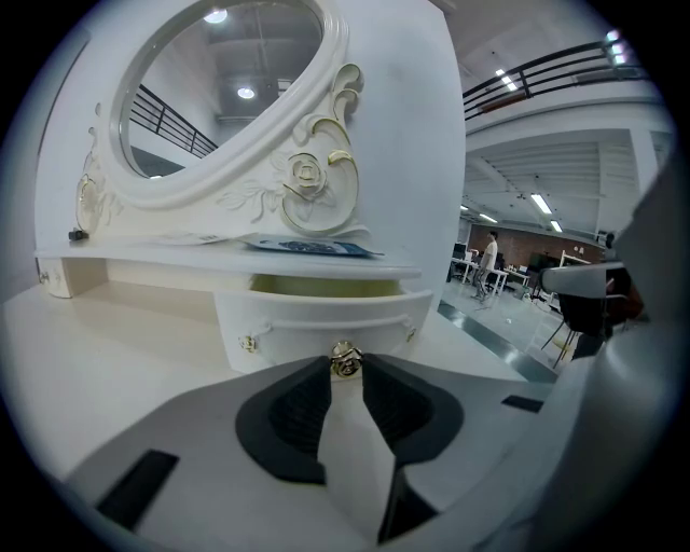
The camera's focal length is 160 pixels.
What is the direct line distance between the point at [359, 306] and the gold knob at [345, 363]?
(a) 2.4 cm
(b) 4.2 cm
b
How much farther off is the point at [283, 244] than the gold knob at [345, 363]?
(a) 2.9 cm
(b) 5.7 cm
(c) 4.1 cm
b
Give the depth of the point at [474, 327] relative to the camera.
(a) 361.8 cm
(b) 201.8 cm
(c) 648.8 cm
(d) 112.6 cm
b
camera to the point at [327, 256] distance pls
(a) 15.4 cm
(b) 7.0 cm
a
